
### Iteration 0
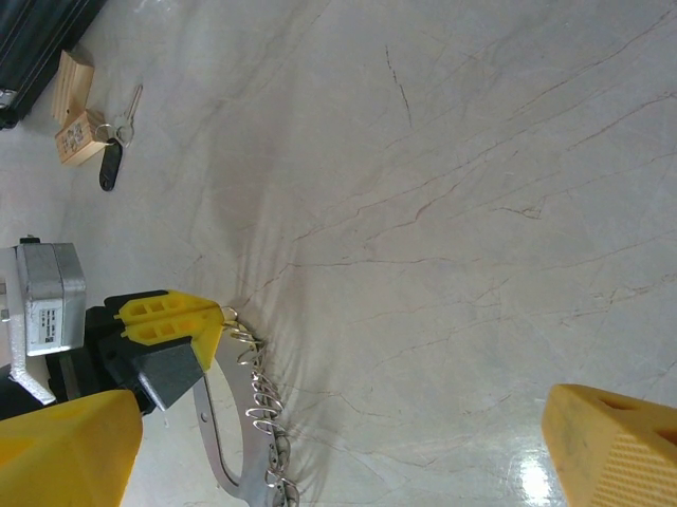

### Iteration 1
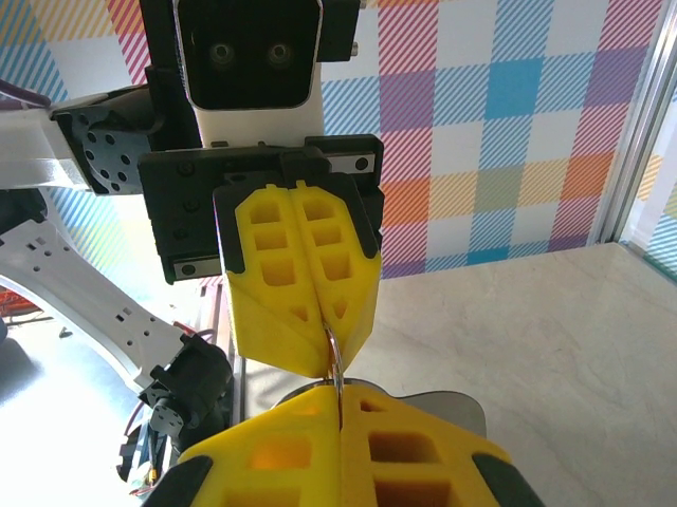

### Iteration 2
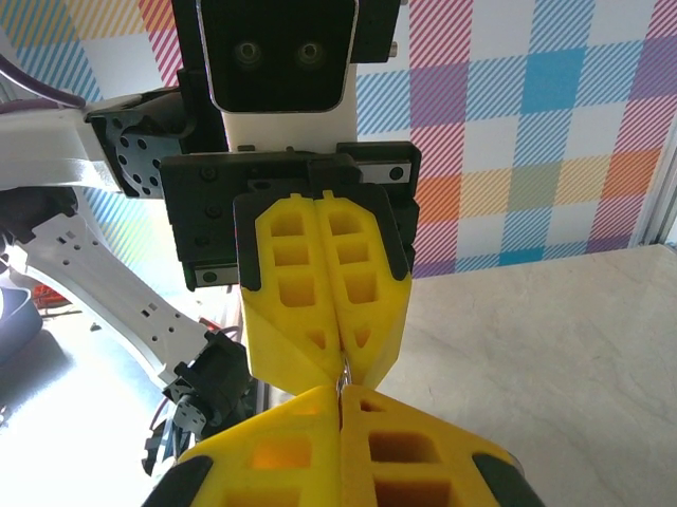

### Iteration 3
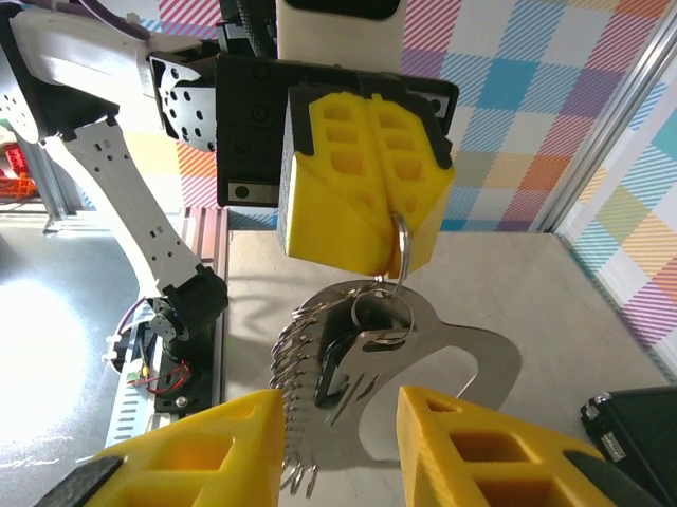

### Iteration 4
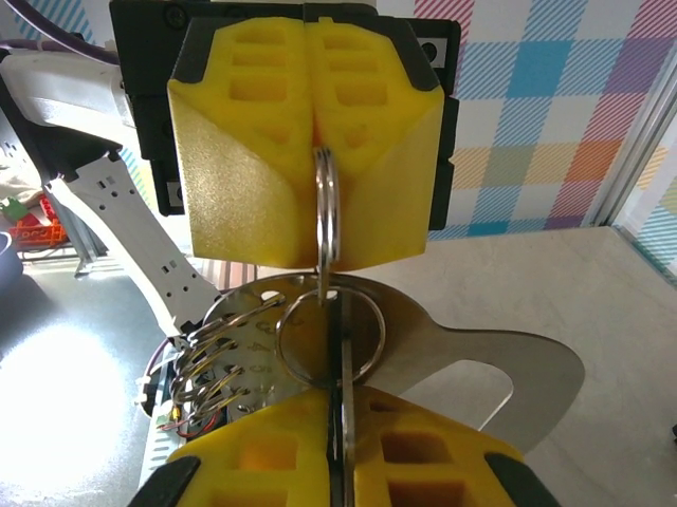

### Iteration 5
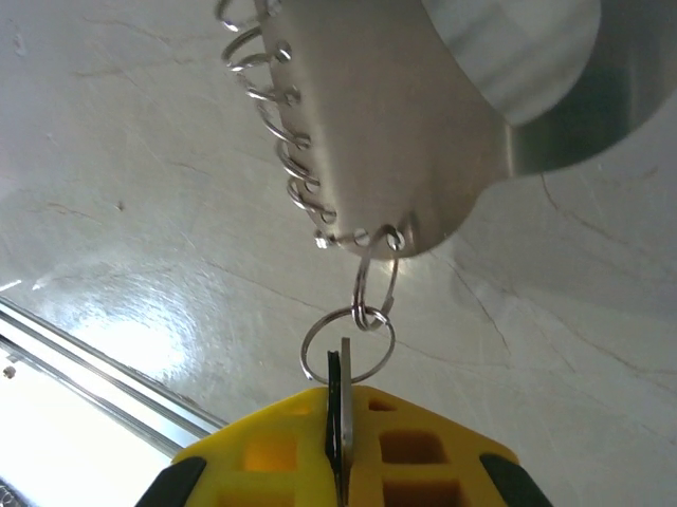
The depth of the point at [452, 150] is 0.101 meters.
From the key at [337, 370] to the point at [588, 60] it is 0.079 meters.
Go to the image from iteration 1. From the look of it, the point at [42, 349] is 0.673 meters from the camera.
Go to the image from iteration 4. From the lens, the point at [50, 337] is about 0.620 meters away.
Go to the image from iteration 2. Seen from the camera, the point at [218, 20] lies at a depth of 0.112 meters.
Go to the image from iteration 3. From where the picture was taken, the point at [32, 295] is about 0.622 meters away.
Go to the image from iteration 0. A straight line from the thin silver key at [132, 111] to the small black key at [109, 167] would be 0.057 meters long.
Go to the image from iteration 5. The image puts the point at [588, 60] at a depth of 0.082 meters.
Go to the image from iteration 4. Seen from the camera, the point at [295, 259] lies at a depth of 0.063 meters.
